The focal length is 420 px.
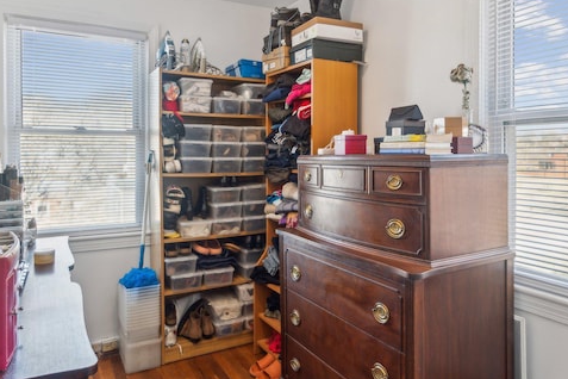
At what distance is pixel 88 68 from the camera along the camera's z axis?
118 inches

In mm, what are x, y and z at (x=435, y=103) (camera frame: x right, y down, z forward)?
(747, -426, 2009)

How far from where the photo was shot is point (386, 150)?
158cm

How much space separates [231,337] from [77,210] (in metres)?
1.42

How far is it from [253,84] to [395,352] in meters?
2.32

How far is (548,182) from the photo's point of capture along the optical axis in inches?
62.5

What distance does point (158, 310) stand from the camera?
9.57 ft

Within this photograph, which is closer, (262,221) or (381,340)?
(381,340)

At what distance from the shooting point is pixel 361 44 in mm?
2496

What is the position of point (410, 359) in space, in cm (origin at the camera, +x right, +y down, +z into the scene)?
(40, 54, 134)

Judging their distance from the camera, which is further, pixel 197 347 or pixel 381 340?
pixel 197 347

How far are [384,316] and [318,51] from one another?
5.16 feet

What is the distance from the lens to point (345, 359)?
1.62 metres

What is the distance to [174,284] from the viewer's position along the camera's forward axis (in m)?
2.97

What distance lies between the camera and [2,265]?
1005 mm

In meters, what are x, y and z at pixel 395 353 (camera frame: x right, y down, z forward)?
(0.37, 0.54, 1.39)

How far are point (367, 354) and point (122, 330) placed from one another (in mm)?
2068

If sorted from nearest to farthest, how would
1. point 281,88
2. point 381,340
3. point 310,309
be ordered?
point 381,340 → point 310,309 → point 281,88

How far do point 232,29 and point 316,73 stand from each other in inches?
50.8

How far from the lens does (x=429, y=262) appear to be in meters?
1.35

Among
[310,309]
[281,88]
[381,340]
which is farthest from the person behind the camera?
[281,88]

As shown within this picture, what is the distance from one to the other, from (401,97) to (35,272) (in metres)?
1.96

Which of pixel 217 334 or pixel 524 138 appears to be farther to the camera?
pixel 217 334
